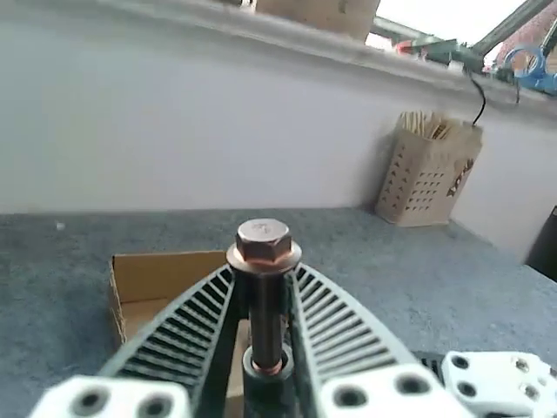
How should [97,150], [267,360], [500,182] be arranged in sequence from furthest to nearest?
[500,182] > [97,150] > [267,360]

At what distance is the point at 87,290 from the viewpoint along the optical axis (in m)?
0.364

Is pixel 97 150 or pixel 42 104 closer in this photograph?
pixel 42 104

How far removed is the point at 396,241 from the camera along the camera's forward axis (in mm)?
631

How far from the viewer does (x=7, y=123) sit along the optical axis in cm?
41.0

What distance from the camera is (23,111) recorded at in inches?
16.19

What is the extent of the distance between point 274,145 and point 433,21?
1.646 ft

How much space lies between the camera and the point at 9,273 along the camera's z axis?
1.181ft

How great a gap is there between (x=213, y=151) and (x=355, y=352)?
47.5 centimetres

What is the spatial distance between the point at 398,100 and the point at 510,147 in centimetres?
32.0

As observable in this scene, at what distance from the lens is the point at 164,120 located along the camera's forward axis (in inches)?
19.11

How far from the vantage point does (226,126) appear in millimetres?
526

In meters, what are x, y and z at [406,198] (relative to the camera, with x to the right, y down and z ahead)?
(0.219, -0.017, 0.673)

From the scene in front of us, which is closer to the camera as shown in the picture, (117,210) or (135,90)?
(135,90)

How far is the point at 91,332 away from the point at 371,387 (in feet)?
1.012

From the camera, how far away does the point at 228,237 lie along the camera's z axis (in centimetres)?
51.7

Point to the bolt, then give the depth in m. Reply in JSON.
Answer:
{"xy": [265, 292], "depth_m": 0.110}

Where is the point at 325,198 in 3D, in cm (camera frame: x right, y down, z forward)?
(7.9, -1.9, 67.1)
